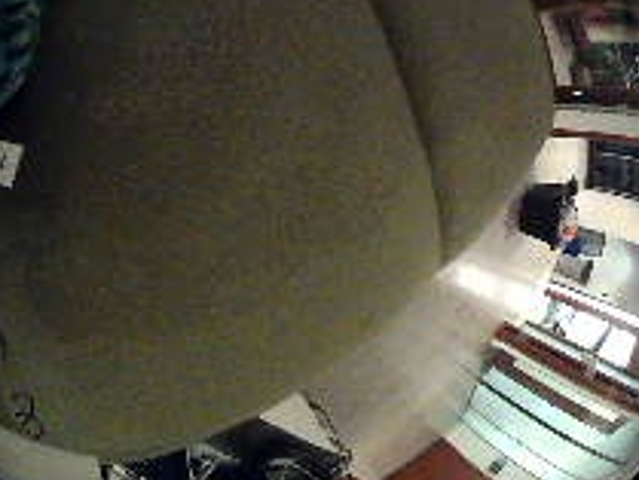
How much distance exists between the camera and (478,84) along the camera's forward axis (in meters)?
0.17

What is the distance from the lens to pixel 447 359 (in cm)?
153.1

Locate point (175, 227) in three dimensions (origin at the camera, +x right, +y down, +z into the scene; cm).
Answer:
(-6.9, -0.4, 9.9)

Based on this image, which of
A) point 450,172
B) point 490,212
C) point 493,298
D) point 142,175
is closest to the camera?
point 142,175

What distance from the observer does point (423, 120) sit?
0.15m

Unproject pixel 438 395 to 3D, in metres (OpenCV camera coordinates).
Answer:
(1.139, 1.533, 1.837)

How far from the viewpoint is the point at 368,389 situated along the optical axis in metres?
1.13

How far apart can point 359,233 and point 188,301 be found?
0.363ft

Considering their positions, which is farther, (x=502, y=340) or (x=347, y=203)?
(x=502, y=340)

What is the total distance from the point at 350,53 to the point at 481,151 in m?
0.17

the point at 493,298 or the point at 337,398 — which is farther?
the point at 493,298

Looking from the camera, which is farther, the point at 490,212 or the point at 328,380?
the point at 328,380

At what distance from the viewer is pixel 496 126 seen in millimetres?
198

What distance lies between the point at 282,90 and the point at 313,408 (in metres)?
1.01

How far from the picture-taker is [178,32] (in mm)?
67

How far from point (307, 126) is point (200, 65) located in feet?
0.20

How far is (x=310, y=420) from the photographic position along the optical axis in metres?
0.59

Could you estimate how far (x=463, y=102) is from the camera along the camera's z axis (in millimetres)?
162

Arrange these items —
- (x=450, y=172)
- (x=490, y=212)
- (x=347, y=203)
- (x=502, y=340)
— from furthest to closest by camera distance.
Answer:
(x=502, y=340) → (x=490, y=212) → (x=450, y=172) → (x=347, y=203)

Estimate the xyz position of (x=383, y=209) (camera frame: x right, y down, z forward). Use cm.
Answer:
(4.4, -2.0, 15.3)

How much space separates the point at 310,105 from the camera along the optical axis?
109mm

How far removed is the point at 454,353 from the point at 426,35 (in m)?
2.01

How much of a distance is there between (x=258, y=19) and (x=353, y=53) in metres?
0.06
